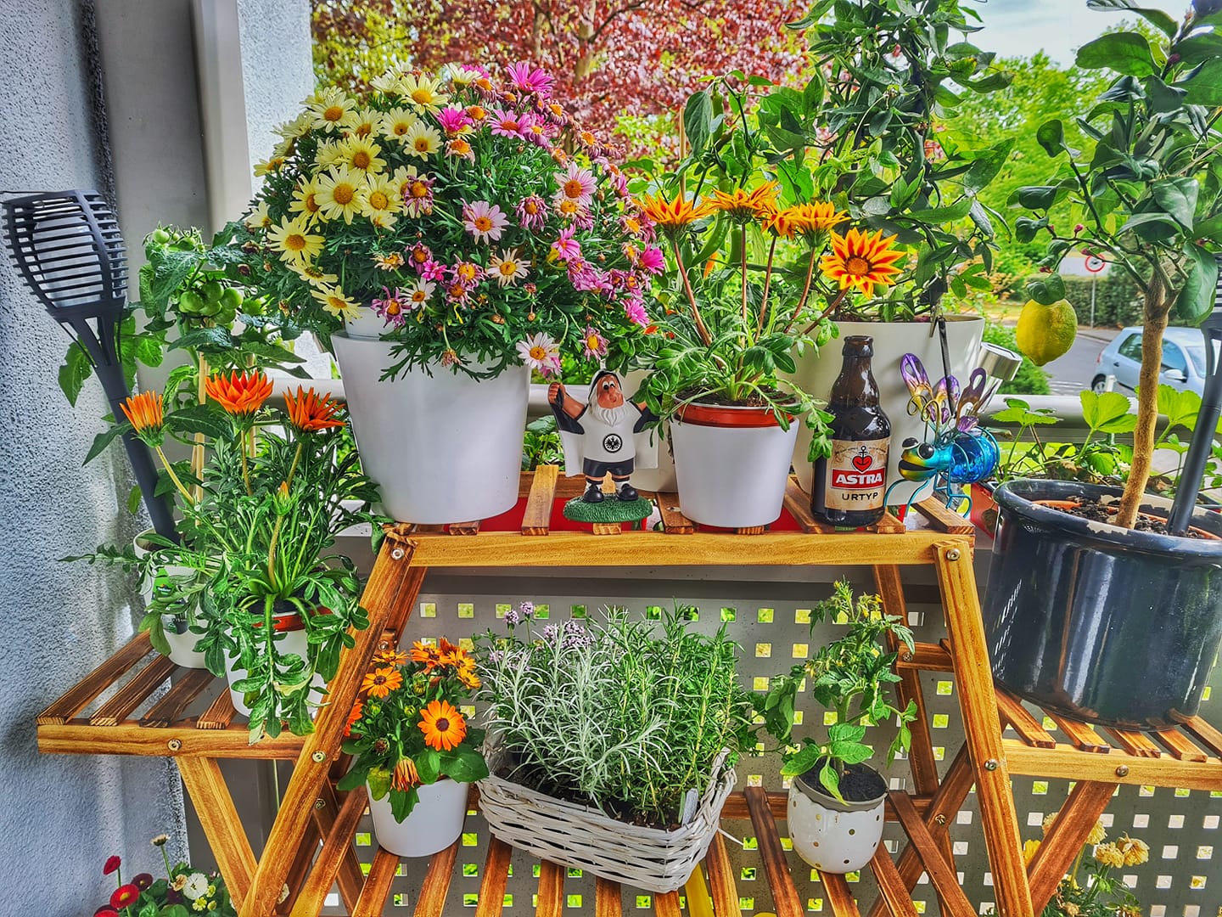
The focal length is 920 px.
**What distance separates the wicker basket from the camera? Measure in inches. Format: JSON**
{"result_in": 35.3}

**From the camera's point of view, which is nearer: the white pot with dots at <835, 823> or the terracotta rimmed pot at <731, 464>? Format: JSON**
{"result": "terracotta rimmed pot"}

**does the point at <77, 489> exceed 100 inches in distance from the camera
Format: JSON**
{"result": false}

